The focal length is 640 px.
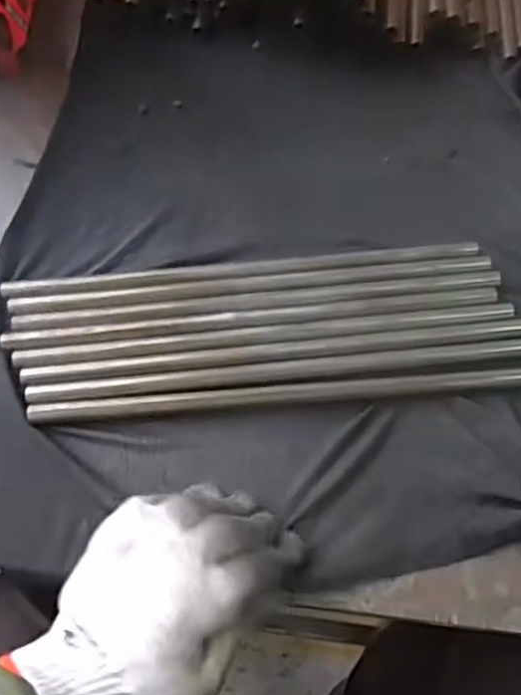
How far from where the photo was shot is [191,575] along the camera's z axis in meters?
0.323

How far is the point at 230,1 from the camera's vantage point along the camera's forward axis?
0.594m

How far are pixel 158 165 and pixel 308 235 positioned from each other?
0.463 ft

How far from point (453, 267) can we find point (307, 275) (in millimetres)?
108

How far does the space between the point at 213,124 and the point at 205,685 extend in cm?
43.1

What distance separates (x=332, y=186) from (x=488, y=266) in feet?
0.467

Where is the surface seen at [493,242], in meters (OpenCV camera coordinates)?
(0.178, -0.080, 0.484)

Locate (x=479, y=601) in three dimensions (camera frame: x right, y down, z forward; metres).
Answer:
(0.130, 0.151, 0.369)

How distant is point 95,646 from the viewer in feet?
1.038

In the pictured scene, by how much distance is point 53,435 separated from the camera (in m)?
0.418

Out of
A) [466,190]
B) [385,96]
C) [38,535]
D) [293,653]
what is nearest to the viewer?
[38,535]

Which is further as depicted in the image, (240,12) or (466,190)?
(240,12)

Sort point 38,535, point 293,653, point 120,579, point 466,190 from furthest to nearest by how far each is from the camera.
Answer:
point 293,653 → point 466,190 → point 38,535 → point 120,579

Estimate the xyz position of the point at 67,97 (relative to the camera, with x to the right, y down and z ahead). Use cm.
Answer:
(-16.8, -21.8, 57.3)

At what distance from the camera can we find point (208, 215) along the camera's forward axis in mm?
511

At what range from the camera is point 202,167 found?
535 mm

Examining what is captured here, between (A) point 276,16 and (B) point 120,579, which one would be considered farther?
(A) point 276,16

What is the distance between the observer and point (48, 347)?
0.442m

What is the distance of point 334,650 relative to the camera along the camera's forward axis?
96.2 centimetres

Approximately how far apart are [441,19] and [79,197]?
35.2cm

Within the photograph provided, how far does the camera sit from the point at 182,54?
59.8 centimetres

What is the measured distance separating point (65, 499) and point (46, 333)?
117 mm
